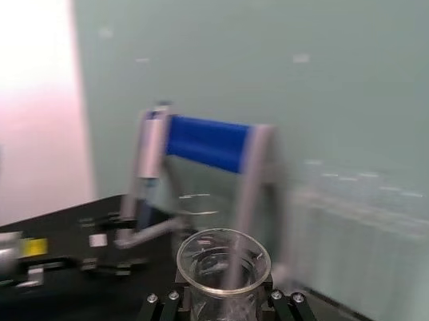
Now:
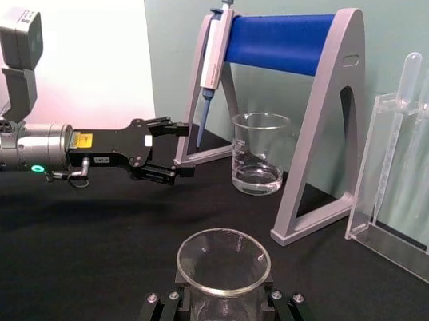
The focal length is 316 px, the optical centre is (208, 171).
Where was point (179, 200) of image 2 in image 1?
[129, 286]
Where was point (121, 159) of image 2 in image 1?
[75, 263]
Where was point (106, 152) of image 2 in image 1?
[59, 258]
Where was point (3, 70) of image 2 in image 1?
out of view
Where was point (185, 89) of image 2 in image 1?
[126, 162]
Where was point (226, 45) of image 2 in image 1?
[166, 139]
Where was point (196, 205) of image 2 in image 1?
[147, 290]
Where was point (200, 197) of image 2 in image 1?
[150, 280]
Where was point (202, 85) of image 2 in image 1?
[146, 174]
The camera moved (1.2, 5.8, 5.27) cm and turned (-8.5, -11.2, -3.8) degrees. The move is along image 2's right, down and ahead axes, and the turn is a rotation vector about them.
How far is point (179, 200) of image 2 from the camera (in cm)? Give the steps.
In image 1: (129, 286)
Lens distortion: small
Without the rotation = (129, 286) rotated by (8.5, 11.2, 3.8) degrees = (189, 230)
Shift in y = 230 - 200 = 30 px
Pixels from centre = 230 - 171 = 59 px
Depth = (focal length * move down - pixels from centre * move ahead) / shift = (316 * 5.8 - 59 * 5.27) / 30 = (1832.8 - 310.93) / 30 = 1521.87 / 30 = 50.7 cm
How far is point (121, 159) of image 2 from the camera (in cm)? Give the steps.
In image 1: (75, 263)
Lens distortion: small
Without the rotation = (75, 263) rotated by (8.5, 11.2, 3.8) degrees = (142, 204)
Shift in y = 204 - 159 = 45 px
Pixels from centre = 204 - 171 = 33 px
Depth = (focal length * move down - pixels from centre * move ahead) / shift = (316 * 5.8 - 33 * 5.27) / 45 = (1832.8 - 173.91) / 45 = 1658.89 / 45 = 36.9 cm
